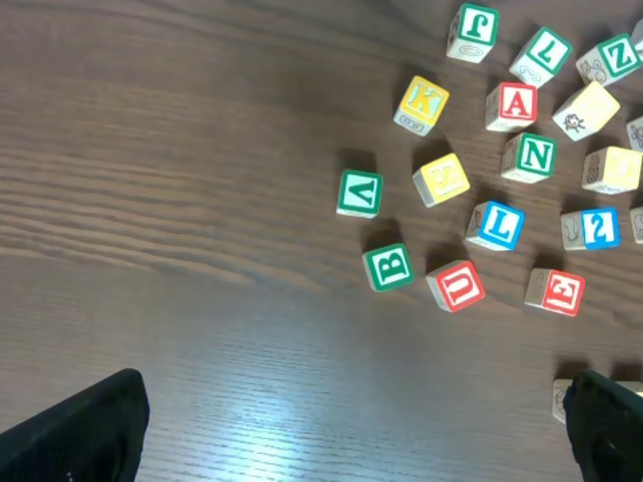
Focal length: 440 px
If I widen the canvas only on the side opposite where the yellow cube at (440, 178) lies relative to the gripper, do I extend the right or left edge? left
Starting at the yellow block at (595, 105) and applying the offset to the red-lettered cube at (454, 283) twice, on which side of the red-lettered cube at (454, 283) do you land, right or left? left
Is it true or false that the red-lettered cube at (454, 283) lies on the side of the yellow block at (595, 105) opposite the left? false
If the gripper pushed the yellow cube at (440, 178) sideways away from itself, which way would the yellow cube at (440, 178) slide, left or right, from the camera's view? right
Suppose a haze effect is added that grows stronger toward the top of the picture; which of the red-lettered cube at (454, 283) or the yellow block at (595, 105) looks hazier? the yellow block
